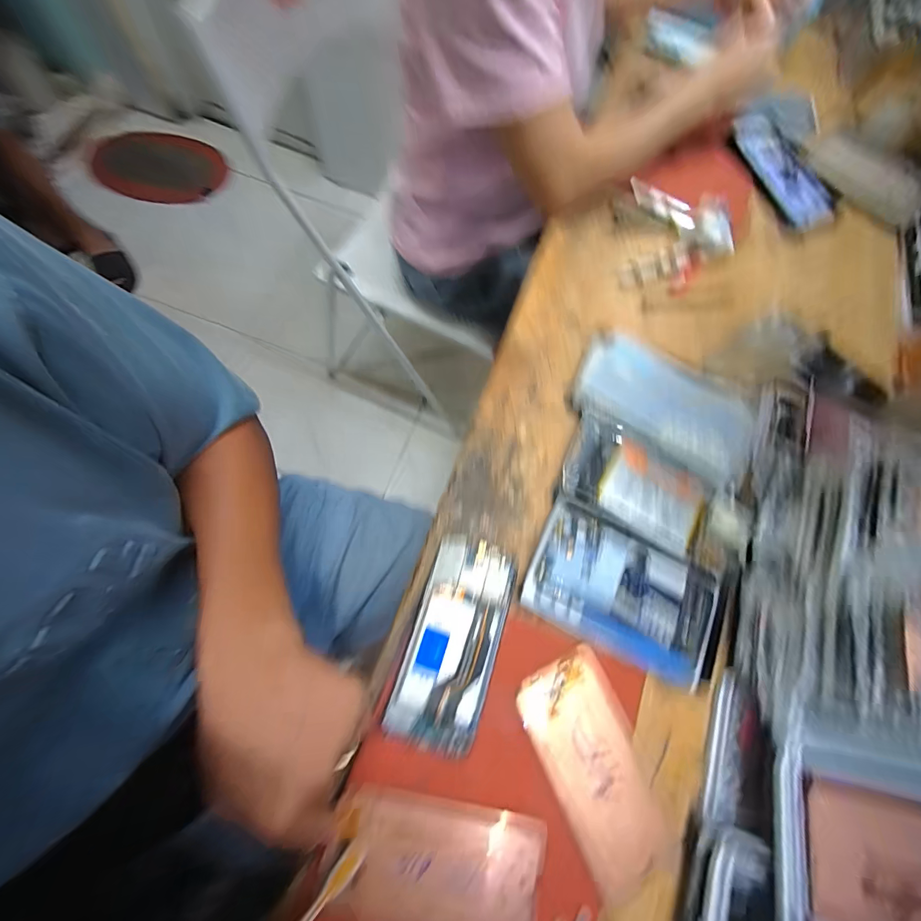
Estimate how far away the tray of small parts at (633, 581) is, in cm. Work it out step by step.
Edge pixels: (535, 550), (717, 643)
Actual span across the view ≈ 18.1 cm
Span in the image = √((717 - 535)² + (643 - 550)²) = 204 px
Focal length ≈ 390 px
Depth = focal length · actual span / span in the image = 390 · 18.1 / 204 = 34.6 cm
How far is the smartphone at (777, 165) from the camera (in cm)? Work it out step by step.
Edge pixels: (742, 115), (818, 226)
Actual span across the view ≈ 18.9 cm
Span in the image = √((818 - 742)² + (226 - 115)²) = 135 px
Depth = focal length · actual span / span in the image = 390 · 18.9 / 135 = 54.6 cm
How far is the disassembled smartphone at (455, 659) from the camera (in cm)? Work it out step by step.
Edge pixels: (485, 540), (417, 745)
Actual span across the view ≈ 17.7 cm
Span in the image = √((485 - 417)² + (745 - 540)²) = 216 px
Depth = focal length · actual span / span in the image = 390 · 17.7 / 216 = 32.0 cm
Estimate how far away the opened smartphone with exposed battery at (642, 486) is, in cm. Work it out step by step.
Edge pixels: (568, 450), (748, 547)
Actual span across the view ≈ 19.5 cm
Span in the image = √((748 - 568)² + (547 - 450)²) = 204 px
Depth = focal length · actual span / span in the image = 390 · 19.5 / 204 = 37.3 cm
